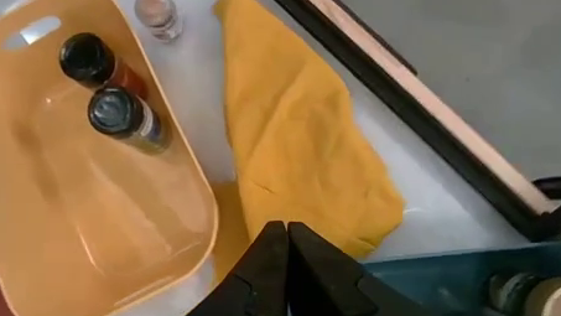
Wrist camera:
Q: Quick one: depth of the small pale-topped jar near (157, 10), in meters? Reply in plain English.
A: It's 0.404 m away.
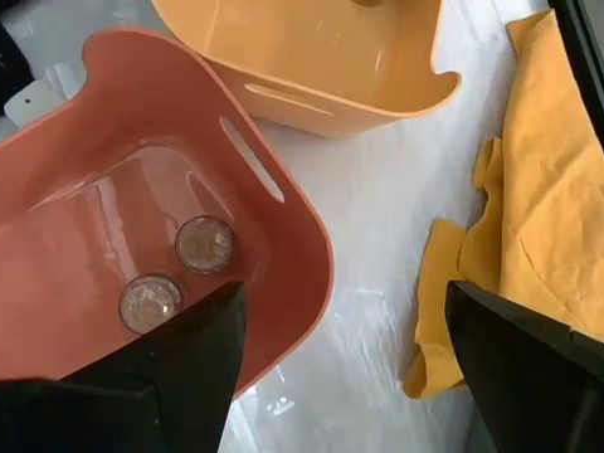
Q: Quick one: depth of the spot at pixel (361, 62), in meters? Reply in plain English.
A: It's 0.351 m away.
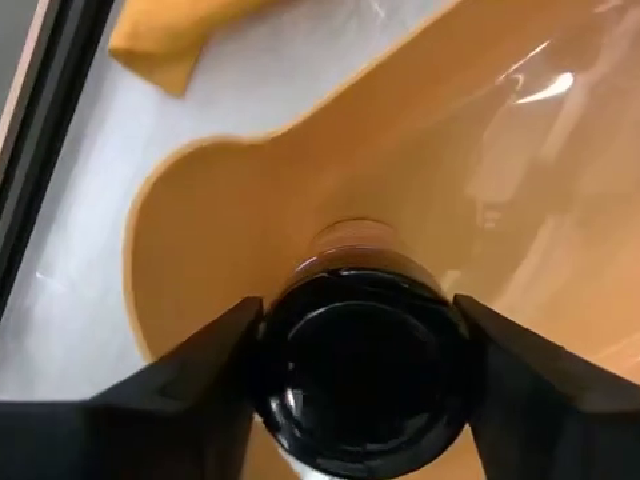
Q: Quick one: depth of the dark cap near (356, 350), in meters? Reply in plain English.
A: It's 0.083 m away.
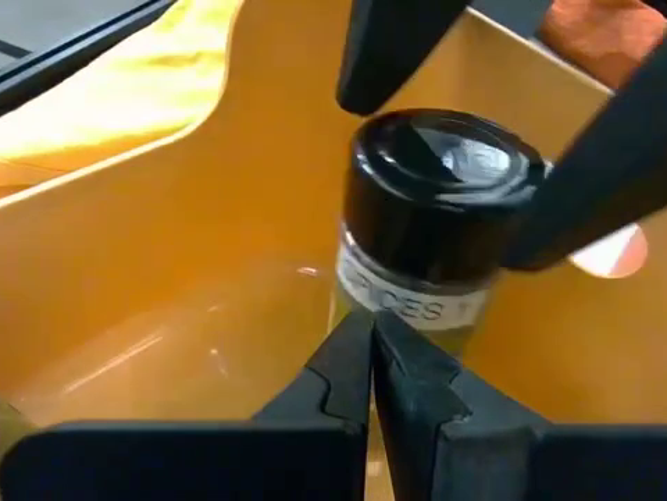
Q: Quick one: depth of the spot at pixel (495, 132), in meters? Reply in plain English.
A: It's 0.108 m away.
